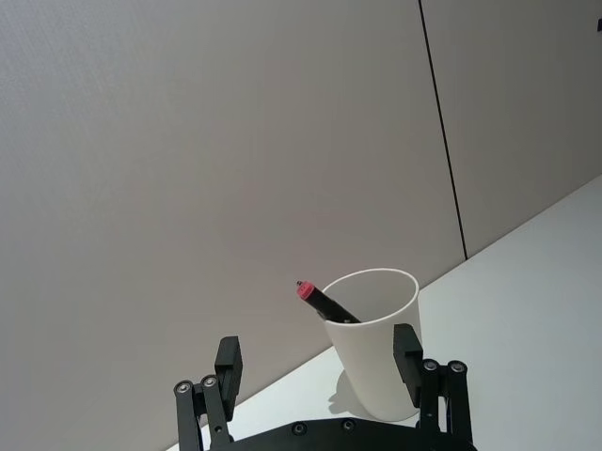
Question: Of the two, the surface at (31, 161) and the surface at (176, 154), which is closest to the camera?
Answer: The surface at (31, 161)

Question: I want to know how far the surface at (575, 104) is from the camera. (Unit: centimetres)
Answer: About 59.8 centimeters

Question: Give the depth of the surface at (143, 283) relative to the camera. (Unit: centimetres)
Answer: About 33.2 centimeters

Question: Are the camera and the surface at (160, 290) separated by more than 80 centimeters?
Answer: No

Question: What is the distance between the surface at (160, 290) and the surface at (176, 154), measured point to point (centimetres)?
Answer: About 12.5 centimeters

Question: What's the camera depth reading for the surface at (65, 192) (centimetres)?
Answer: About 29.6 centimeters

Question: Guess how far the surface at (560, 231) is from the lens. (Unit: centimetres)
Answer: About 52.2 centimeters

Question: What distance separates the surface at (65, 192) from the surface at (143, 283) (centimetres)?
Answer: About 9.9 centimeters

